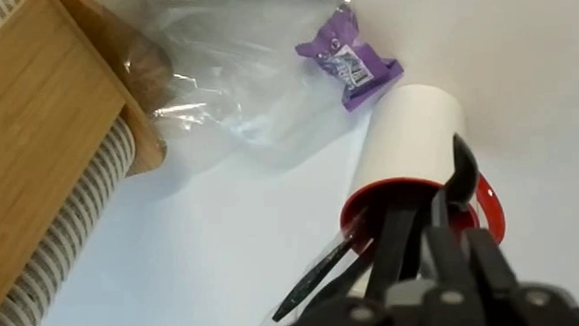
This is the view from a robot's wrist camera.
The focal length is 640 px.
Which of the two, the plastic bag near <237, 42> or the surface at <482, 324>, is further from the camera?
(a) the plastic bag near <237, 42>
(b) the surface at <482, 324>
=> a
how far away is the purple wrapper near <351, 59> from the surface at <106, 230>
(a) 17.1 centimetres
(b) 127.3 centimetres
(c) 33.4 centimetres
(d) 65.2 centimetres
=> c
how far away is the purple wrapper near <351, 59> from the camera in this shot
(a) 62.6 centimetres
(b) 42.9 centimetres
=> b
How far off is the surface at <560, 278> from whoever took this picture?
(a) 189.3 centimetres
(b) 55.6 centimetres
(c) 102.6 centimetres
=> b
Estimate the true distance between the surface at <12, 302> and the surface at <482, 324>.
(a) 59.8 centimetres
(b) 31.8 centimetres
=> b
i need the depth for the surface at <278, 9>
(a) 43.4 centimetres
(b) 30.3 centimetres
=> a
